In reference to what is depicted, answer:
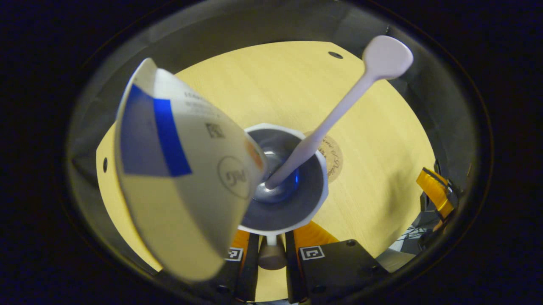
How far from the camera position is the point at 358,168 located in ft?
0.78

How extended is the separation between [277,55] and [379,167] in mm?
457

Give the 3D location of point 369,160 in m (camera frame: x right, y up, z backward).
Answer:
(0.219, -0.016, -0.242)

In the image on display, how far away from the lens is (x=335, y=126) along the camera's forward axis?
10.22 inches

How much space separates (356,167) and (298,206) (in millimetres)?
187

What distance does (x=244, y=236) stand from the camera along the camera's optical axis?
0.09 m

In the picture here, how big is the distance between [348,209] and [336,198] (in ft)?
0.14

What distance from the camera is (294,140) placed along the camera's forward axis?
126mm

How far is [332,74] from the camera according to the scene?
0.979 feet

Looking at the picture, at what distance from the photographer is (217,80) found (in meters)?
0.28

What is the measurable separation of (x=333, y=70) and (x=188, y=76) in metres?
0.45

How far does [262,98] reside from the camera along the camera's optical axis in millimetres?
271

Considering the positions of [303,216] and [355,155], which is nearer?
[303,216]

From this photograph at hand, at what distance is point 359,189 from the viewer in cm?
22.8

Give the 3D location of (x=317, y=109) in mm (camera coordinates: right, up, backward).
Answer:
(99, 109, -267)

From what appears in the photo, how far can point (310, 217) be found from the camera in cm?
10.2

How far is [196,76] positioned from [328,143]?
414 millimetres

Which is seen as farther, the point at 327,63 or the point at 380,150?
the point at 327,63

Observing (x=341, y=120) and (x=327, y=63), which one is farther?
(x=327, y=63)

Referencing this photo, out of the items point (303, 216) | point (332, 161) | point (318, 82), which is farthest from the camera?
point (318, 82)

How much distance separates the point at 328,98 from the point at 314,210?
28.8 cm

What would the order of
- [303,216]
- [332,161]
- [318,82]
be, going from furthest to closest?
[318,82], [332,161], [303,216]

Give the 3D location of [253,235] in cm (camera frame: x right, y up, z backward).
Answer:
(-1.5, -7.9, -9.4)
